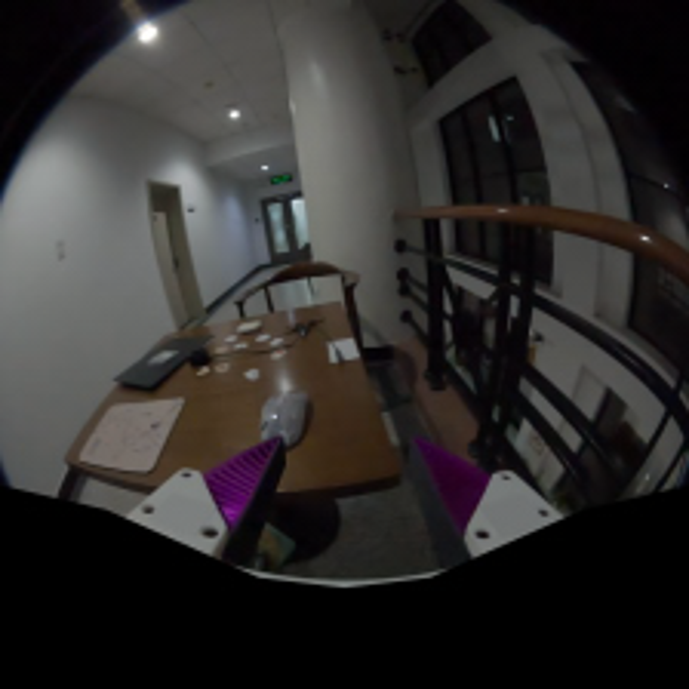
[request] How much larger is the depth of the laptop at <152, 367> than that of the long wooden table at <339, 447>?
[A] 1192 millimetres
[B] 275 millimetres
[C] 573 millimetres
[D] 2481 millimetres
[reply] [B]
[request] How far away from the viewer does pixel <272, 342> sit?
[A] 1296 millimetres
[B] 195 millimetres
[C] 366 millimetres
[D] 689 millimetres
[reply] [D]
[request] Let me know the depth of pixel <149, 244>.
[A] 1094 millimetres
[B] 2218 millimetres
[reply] [B]
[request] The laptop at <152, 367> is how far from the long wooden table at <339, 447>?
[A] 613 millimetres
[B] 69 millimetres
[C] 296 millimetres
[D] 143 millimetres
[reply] [A]
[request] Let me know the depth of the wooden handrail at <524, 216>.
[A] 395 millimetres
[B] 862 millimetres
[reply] [A]
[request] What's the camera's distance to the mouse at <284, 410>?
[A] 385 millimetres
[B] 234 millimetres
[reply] [A]
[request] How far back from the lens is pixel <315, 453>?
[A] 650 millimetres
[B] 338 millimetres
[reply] [B]
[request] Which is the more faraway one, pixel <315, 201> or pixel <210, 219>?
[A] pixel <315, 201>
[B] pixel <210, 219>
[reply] [B]
